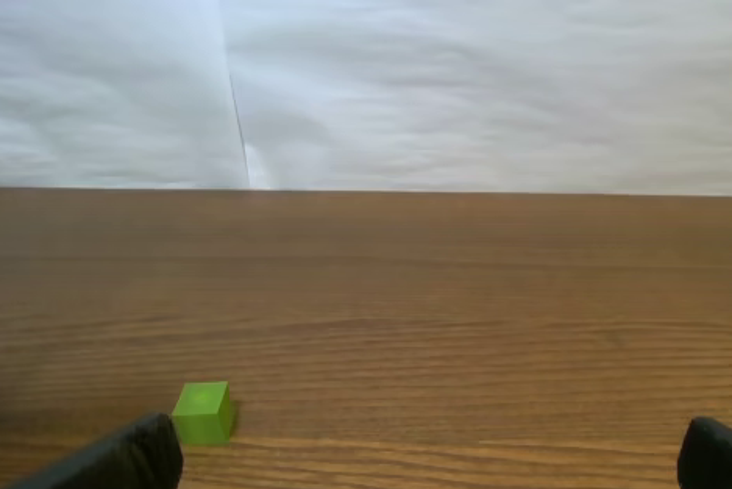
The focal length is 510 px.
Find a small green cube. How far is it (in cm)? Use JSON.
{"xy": [202, 413], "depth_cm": 29.4}
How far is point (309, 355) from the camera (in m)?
0.38
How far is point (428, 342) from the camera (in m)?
0.39
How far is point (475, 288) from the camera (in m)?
0.46
